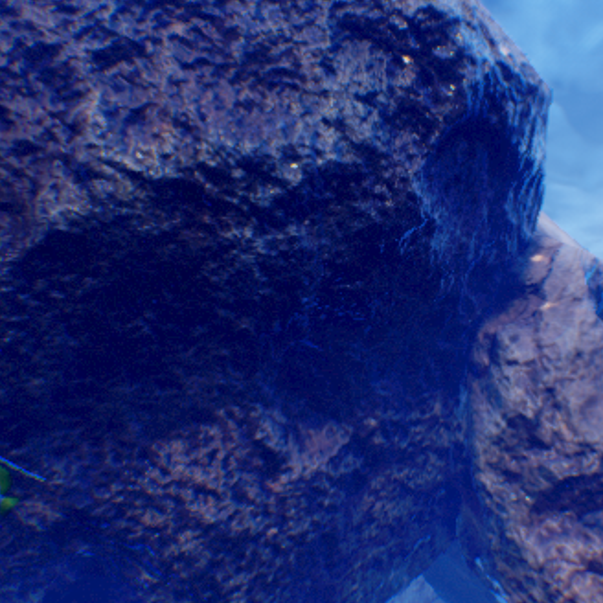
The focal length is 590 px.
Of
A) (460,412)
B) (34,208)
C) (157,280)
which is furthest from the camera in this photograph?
(460,412)

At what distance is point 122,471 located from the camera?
172 inches

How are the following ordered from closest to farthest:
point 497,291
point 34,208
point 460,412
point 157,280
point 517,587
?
point 34,208 < point 157,280 < point 517,587 < point 497,291 < point 460,412

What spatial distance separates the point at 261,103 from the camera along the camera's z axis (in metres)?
3.61

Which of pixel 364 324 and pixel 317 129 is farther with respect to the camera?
pixel 364 324

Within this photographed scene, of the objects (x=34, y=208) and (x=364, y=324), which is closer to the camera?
(x=34, y=208)

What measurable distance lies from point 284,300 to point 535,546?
103 inches

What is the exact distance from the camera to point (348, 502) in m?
4.98

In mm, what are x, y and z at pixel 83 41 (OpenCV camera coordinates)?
(-1218, -1523, 3619)

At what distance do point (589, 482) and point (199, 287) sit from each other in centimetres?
319

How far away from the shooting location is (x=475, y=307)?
4.92 metres

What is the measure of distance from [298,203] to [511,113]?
5.54 feet

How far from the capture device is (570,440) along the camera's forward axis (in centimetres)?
432

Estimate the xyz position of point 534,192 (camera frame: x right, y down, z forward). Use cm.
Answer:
(209, -99, 493)

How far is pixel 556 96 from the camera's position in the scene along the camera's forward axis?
1432cm

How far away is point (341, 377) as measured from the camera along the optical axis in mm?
4862

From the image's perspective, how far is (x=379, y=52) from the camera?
3.67m

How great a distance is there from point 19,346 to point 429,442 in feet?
10.7

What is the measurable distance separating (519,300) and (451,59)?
89.4 inches

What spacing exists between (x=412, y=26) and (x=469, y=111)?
0.66m

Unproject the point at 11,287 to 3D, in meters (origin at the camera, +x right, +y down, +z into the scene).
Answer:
(-1.56, -0.10, 3.64)

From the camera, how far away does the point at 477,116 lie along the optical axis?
3.83 m
